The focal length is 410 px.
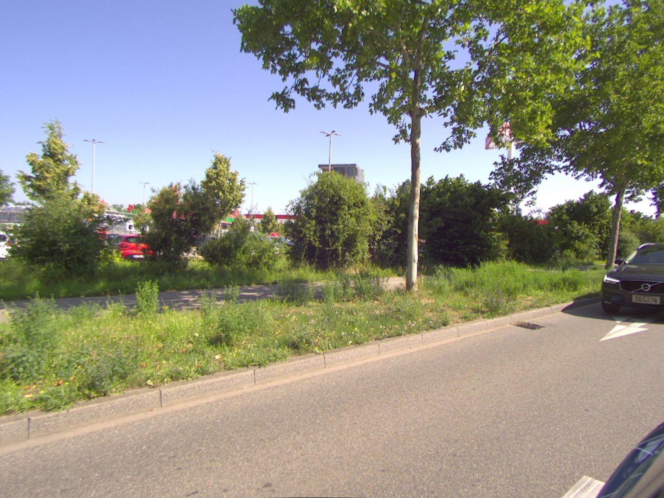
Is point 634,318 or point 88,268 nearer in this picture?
point 634,318

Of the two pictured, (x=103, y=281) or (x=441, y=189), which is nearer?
(x=103, y=281)

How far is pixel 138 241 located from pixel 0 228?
3.71 m

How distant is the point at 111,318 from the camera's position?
6810 mm

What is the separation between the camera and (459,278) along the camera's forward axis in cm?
1202

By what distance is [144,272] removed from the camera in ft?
40.3

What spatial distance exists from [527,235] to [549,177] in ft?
27.6

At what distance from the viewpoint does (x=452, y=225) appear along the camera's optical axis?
23110 millimetres

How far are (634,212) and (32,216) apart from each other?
9661 centimetres

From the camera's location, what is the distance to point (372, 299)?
9721 mm

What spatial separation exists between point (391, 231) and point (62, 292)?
14.0 m

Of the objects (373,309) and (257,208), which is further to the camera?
(257,208)

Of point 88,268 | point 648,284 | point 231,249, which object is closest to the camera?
point 648,284

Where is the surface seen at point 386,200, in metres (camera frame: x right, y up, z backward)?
(2.62, 2.26, -20.01)

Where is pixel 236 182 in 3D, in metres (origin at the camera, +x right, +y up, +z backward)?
(-5.17, 3.48, -22.16)

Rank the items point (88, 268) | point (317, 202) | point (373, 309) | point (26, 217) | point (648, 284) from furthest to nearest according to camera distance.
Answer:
point (317, 202) > point (88, 268) > point (26, 217) > point (648, 284) > point (373, 309)

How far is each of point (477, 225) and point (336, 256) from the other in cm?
955

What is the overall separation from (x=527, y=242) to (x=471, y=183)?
295 inches

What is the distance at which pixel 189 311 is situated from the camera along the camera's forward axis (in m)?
7.74

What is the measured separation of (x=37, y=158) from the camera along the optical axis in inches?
665

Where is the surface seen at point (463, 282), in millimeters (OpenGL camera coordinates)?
(3564, -883, -11339)

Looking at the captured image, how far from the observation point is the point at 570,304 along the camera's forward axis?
406 inches

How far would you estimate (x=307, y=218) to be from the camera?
1705 cm
